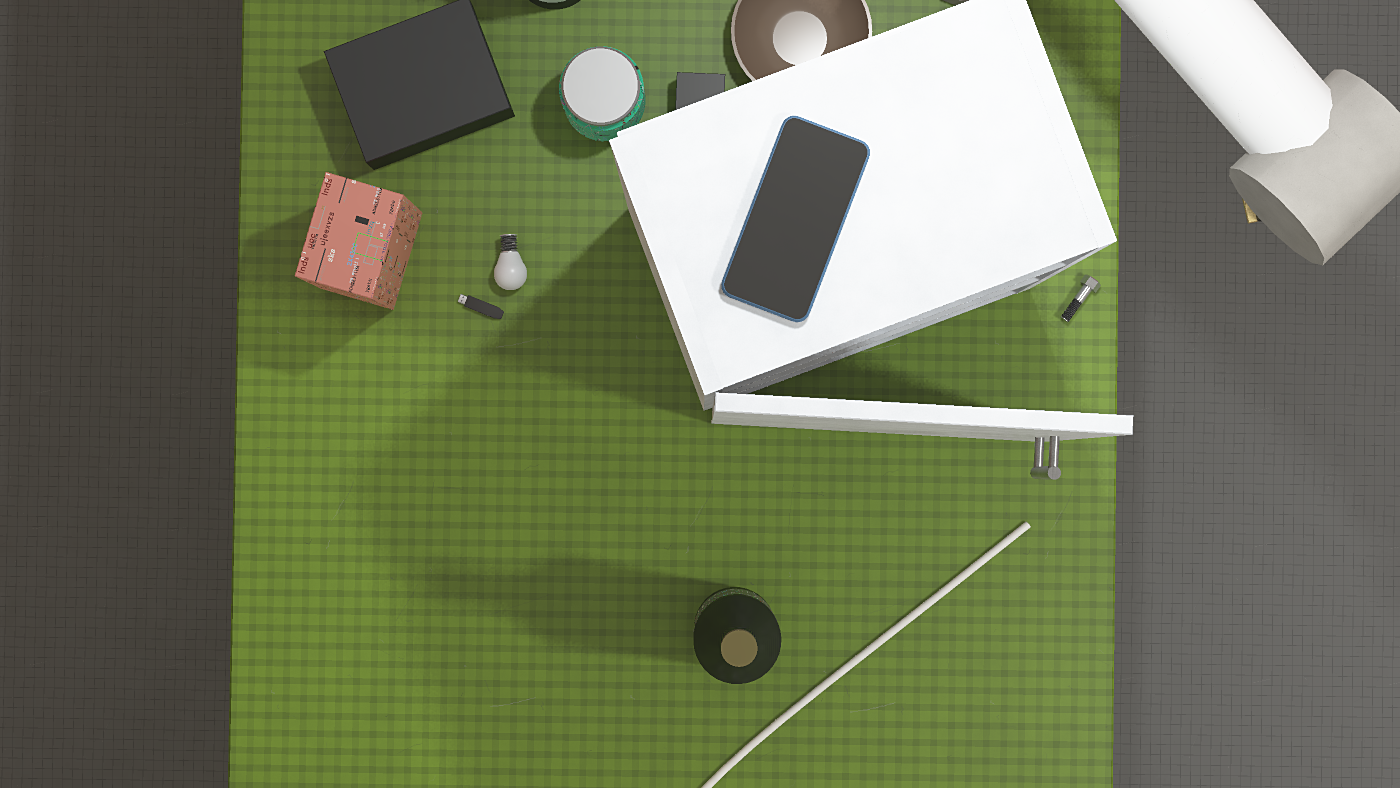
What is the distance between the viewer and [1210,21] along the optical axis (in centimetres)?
217.3

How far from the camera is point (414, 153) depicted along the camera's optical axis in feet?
8.57

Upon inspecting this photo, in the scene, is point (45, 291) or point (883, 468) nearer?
point (883, 468)

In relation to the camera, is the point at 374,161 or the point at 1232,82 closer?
the point at 1232,82

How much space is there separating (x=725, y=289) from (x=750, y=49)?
0.60m

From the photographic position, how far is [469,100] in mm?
2558

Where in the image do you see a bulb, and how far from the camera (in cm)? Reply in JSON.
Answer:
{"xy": [510, 264], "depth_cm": 259.0}

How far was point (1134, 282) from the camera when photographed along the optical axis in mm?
3309

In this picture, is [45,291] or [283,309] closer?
[283,309]

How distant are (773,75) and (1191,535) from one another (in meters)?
1.39

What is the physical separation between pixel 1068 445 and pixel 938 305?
582 mm

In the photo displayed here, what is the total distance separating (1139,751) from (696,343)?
140.8 cm

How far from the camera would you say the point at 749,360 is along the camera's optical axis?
2067 millimetres

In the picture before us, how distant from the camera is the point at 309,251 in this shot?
8.028ft

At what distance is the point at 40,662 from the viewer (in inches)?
129.82

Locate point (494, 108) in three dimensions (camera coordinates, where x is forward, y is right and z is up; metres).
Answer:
(2.558, -0.187, 0.260)

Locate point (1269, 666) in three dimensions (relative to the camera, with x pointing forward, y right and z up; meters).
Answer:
(3.297, 0.667, -0.319)

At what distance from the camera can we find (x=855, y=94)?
207.2 centimetres
